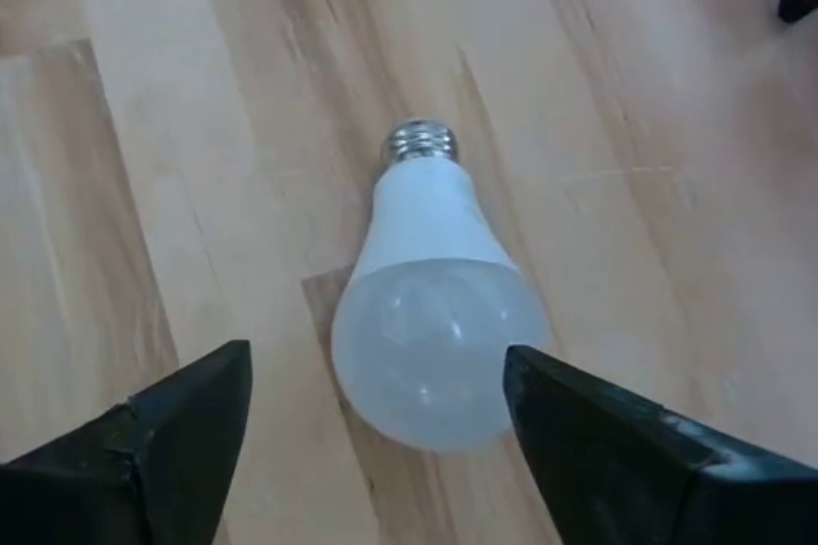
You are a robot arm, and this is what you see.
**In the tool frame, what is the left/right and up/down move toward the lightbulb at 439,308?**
Right: 1.4 centimeters, then up: 0.7 centimeters

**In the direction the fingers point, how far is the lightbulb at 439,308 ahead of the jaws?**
1.8 centimeters

